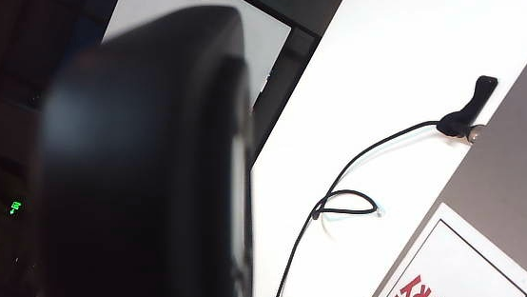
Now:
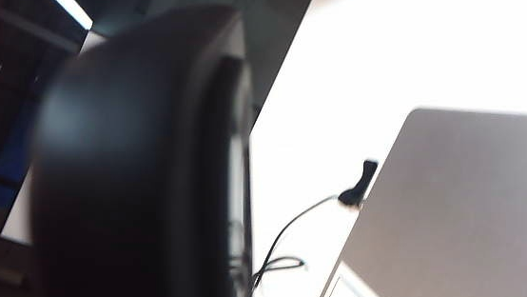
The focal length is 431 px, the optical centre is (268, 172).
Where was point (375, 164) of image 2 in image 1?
[495, 81]
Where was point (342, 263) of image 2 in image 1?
[444, 205]
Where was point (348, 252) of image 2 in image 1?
[453, 192]
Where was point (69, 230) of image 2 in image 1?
on the gripper
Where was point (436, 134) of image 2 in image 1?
out of view
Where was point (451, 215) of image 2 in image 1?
out of view
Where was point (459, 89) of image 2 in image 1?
out of view
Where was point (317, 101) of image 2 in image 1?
[405, 10]
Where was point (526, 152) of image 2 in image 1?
out of view
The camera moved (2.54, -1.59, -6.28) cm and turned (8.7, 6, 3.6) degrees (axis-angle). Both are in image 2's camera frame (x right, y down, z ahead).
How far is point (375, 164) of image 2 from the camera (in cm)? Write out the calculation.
Match in image 1: (495, 81)
Lens distortion: small
With the camera's turn undone = (495, 81) rotated by (-8.7, -6, -3.6) degrees = (432, 139)
Parallax in x = 432 - 375 = 57 px
Pixels from centre = 432 - 268 = 164 px
Depth = (focal length * move right - pixels from centre * move ahead) / parallax = (431 * 2.54 - 164 * (-6.28)) / 57 = (1094.74 - (-1029.92)) / 57 = 2124.66 / 57 = 37.3 cm
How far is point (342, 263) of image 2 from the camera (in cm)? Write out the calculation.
Match in image 1: (444, 205)
Lens distortion: small
With the camera's turn undone = (444, 205) rotated by (-8.7, -6, -3.6) degrees = (400, 260)
Parallax in x = 400 - 342 = 58 px
Pixels from centre = 400 - 268 = 132 px
Depth = (focal length * move right - pixels from centre * move ahead) / parallax = (431 * 2.54 - 132 * (-6.28)) / 58 = (1094.74 - (-828.96)) / 58 = 1923.7 / 58 = 33.2 cm
